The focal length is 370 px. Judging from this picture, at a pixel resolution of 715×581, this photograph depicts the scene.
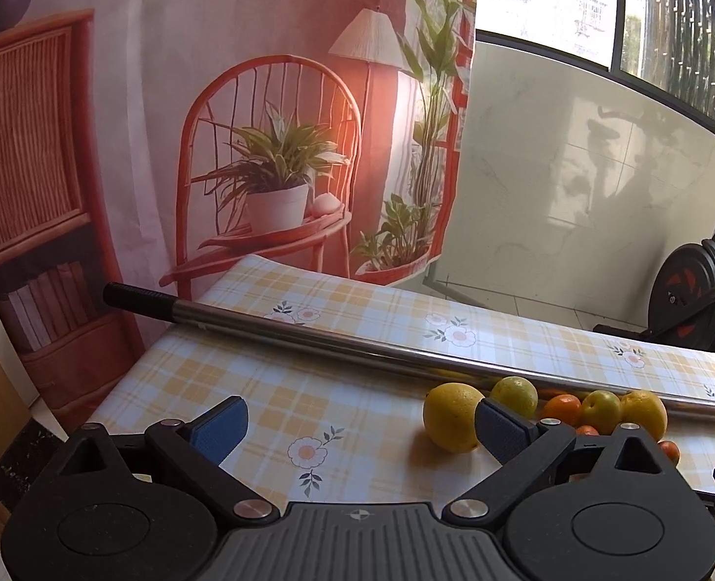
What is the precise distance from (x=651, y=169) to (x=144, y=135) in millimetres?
1596

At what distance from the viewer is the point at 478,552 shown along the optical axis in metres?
0.045

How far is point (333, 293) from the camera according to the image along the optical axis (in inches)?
18.86

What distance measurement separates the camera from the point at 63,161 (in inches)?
13.31

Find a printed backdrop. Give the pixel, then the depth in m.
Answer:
[196, 129], 0.479 m

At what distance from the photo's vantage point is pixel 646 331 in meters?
1.116

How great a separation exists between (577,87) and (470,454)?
1.326m

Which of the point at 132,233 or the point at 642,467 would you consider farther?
the point at 132,233

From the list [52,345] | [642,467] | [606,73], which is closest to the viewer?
[642,467]

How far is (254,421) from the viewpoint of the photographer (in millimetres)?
291

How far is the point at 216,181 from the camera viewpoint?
54.9cm

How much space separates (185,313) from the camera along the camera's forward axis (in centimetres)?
38.0

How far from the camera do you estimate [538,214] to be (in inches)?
50.00

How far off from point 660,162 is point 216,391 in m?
1.612

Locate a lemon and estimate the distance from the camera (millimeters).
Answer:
[453, 417], 258 millimeters

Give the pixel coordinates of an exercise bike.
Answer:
[697,291]

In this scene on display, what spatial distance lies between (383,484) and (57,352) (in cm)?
50.4

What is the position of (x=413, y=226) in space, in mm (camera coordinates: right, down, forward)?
(163, -189, 1056)

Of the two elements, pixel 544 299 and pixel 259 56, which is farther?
pixel 544 299

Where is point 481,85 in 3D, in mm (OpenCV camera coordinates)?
(426, -726, 1091)
